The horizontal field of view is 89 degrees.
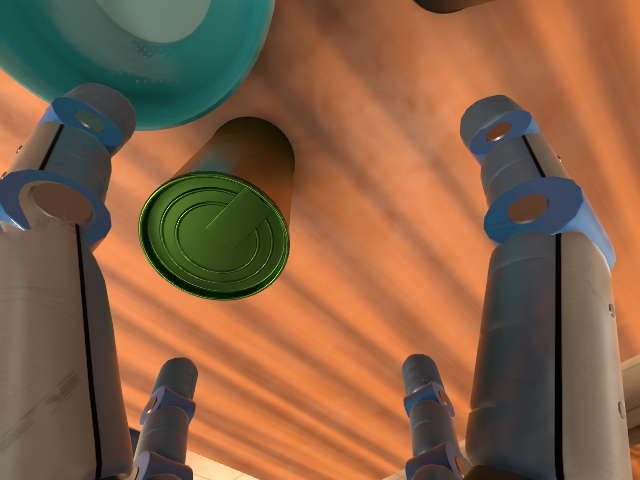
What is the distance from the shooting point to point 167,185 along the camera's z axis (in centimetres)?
11.4

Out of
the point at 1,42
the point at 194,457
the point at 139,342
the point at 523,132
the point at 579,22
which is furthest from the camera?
the point at 194,457

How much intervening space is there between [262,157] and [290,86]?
0.08 metres

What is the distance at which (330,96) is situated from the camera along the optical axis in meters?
0.20

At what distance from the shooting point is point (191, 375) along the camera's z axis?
0.16 meters

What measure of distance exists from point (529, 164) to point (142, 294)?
289 mm

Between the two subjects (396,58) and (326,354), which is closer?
(396,58)

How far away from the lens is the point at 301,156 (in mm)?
222

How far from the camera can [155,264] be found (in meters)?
0.13

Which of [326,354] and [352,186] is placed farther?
[326,354]

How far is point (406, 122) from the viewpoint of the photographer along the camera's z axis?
21.4cm

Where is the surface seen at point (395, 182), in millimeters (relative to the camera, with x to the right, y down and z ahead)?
(54, -41, 235)

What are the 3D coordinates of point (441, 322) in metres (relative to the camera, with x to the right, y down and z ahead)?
(0.114, 0.078, 0.308)

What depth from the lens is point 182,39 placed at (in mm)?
179

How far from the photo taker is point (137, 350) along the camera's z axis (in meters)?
0.31

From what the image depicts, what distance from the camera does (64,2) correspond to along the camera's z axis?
16.3cm

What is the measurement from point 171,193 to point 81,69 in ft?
0.35

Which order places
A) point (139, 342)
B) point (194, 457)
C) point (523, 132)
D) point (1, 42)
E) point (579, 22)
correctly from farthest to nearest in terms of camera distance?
1. point (194, 457)
2. point (139, 342)
3. point (579, 22)
4. point (1, 42)
5. point (523, 132)

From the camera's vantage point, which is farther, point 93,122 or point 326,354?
point 326,354

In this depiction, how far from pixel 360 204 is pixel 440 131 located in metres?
0.07

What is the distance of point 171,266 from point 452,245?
0.21 m

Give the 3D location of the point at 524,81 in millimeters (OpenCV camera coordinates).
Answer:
(128, -99, 205)

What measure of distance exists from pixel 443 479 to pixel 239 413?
0.31 meters
